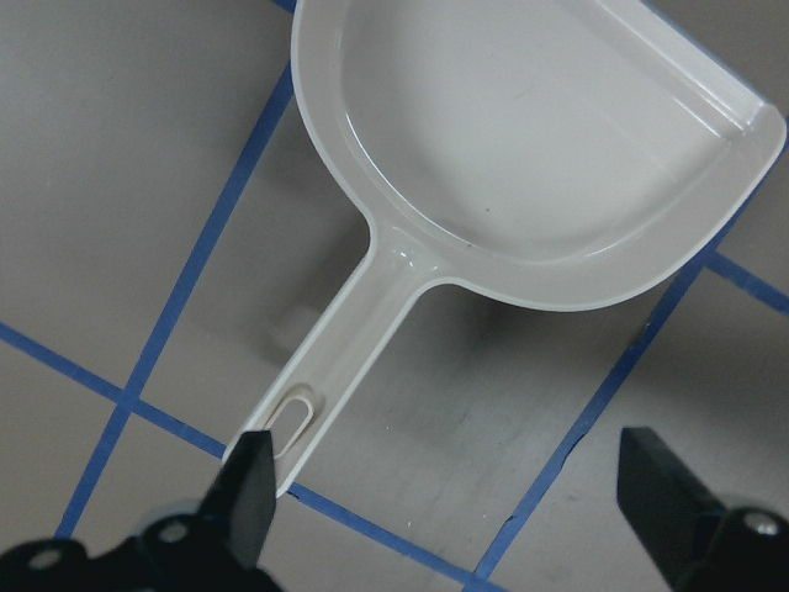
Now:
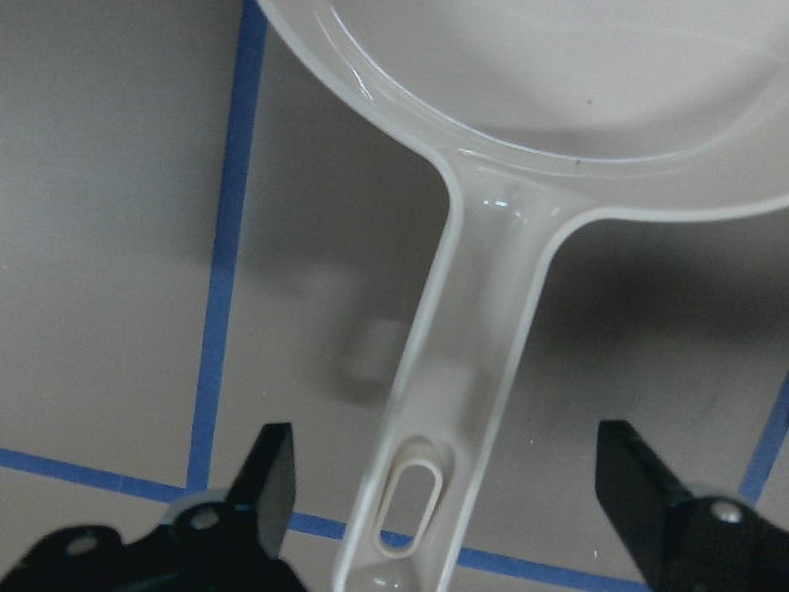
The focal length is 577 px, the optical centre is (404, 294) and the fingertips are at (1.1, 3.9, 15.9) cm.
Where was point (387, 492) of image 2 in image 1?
[276, 411]
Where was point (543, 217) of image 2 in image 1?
[424, 270]
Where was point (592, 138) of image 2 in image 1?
[482, 233]
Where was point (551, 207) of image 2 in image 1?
[432, 266]
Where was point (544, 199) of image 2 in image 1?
[428, 259]
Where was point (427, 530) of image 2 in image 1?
[293, 445]
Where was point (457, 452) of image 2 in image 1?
[328, 401]
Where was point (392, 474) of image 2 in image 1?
[283, 400]
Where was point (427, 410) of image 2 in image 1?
[315, 371]
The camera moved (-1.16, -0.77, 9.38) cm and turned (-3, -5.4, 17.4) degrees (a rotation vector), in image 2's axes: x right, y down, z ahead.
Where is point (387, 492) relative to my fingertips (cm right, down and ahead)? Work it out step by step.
In image 1: (276, 411)
Lens distortion: small
With the camera's turn undone = (276, 411) rotated by (3, 5.4, -17.4) degrees = (367, 403)
Shift in y = 403 - 492 = -89 px
Pixels from centre = 403 - 294 = 109 px
Depth = (focal length × move down - pixels from centre × move ahead) / shift = (577 × (-0.77) - 109 × 9.38) / (-89) = (-444.29 - 1022.42) / (-89) = -1466.71 / (-89) = 16.5 cm
Right of the camera = (x - centre x) × depth / focal length = (387 - 404) × 16.5 / 577 = -0.5 cm
Down from the camera = (y - centre y) × depth / focal length = (492 - 294) × 16.5 / 577 = 5.7 cm
From the fingertips = (right, down, depth) - fingertips = (-0.5, 5.7, 16.5) - (1.1, 3.9, 15.9) = (-1.6, 1.8, 0.6) cm
Would closing now pinch that exact spot? no
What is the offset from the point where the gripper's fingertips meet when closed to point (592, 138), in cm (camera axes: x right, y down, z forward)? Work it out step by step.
In image 1: (482, 233)
Lens distortion: small
With the camera's turn undone = (482, 233) rotated by (3, 5.4, -17.4) degrees = (511, 172)
Shift in x = 511 - 592 = -81 px
Pixels from centre = 511 - 404 = 107 px
Depth = (focal length × move right - pixels from centre × move ahead) / shift = (577 × (-1.16) - 107 × 9.38) / (-81) = (-669.32 - 1003.66) / (-81) = -1672.98 / (-81) = 20.7 cm
Right of the camera = (x - centre x) × depth / focal length = (592 - 404) × 20.7 / 577 = 6.7 cm
Down from the camera = (y - centre y) × depth / focal length = (138 - 294) × 20.7 / 577 = -5.6 cm
From the fingertips = (right, down, depth) - fingertips = (6.7, -5.6, 20.7) - (1.1, 3.9, 15.9) = (5.6, -9.5, 4.8) cm
Would closing now pinch that exact spot? no
